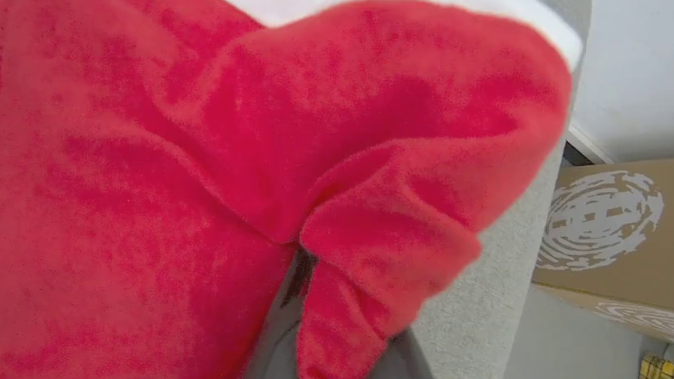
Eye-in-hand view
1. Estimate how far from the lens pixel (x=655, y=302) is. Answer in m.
About 0.555 metres.
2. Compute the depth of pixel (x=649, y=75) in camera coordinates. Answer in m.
About 0.499 metres.
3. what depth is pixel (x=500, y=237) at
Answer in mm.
About 208 millimetres.
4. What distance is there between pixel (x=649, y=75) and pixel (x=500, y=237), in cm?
About 44.9 centimetres.
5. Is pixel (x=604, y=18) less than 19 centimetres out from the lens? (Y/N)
N.
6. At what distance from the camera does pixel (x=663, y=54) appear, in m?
About 0.466 metres.
